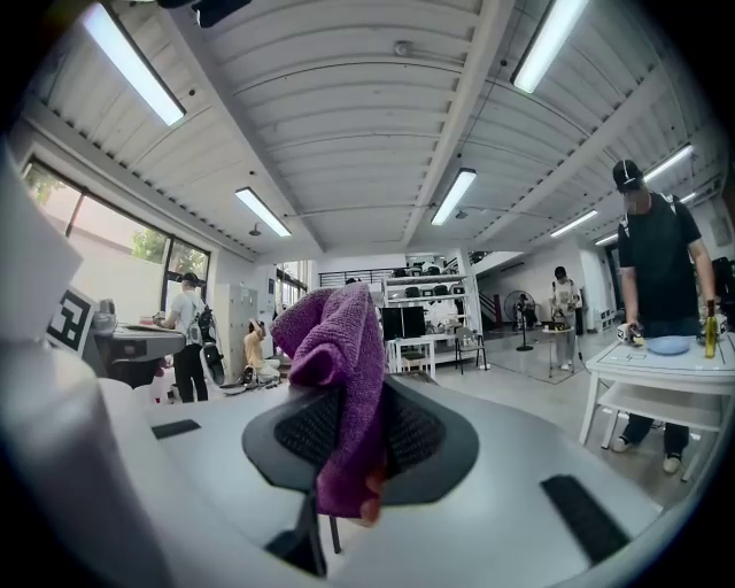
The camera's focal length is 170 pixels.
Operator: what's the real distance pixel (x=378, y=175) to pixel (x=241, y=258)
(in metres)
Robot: 3.71
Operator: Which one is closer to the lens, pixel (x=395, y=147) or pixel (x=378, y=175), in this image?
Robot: pixel (x=395, y=147)
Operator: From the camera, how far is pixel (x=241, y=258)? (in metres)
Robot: 3.71
